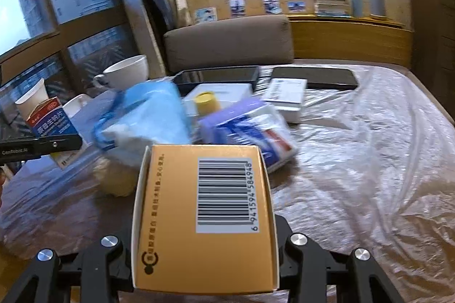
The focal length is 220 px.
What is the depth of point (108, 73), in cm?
36.1
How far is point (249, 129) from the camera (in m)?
0.186
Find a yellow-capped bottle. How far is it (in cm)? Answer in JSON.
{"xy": [206, 103], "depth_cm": 23.9}
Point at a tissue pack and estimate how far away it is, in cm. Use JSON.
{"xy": [251, 133], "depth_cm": 18.4}
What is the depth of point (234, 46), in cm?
136.4
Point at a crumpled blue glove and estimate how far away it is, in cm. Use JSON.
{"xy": [146, 115], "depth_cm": 18.5}
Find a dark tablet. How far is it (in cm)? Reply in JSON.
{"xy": [316, 77], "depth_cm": 29.4}
